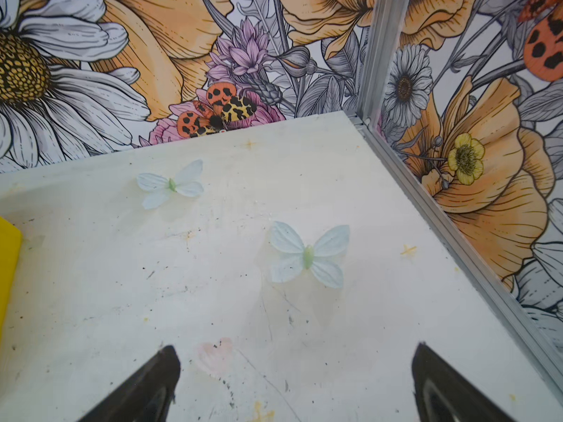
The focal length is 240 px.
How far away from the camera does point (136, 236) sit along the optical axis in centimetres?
31.9

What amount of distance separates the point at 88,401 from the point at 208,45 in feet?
1.416

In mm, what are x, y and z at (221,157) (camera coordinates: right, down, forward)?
(-99, -82, 404)

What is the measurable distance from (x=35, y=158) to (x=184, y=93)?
0.277 meters

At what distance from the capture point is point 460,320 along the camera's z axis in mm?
229

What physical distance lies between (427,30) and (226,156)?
351mm

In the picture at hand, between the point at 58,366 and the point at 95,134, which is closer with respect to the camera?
the point at 58,366

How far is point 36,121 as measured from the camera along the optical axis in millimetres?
399

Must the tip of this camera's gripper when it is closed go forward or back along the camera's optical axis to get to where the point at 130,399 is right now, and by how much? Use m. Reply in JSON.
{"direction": "back", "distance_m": 0.024}

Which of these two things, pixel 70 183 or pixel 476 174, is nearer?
pixel 476 174

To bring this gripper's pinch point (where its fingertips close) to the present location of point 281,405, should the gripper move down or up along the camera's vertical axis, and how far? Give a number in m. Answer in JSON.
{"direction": "down", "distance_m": 0.104}

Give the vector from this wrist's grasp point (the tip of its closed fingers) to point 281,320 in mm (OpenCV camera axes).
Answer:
(-4, 53, 150)

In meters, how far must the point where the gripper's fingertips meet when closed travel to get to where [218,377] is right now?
0.165

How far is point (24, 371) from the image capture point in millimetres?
232

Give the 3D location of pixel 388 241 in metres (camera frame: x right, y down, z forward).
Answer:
(0.137, 0.037, 0.290)

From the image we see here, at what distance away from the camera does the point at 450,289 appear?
24.8 centimetres

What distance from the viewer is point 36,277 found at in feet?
0.960

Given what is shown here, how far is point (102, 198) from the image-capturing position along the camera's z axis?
1.201 feet

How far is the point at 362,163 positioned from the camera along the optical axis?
0.376 m

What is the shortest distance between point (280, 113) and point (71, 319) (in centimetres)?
42.1

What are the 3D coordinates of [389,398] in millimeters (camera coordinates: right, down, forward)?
(95, 154, 195)

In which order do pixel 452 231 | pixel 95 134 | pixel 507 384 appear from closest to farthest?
pixel 507 384 < pixel 452 231 < pixel 95 134

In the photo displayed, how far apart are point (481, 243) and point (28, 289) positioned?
57.3cm

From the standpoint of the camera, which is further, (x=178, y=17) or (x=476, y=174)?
(x=178, y=17)

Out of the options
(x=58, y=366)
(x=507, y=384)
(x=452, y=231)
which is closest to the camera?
(x=507, y=384)

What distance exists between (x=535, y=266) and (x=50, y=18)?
0.652 meters

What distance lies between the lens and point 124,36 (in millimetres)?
350
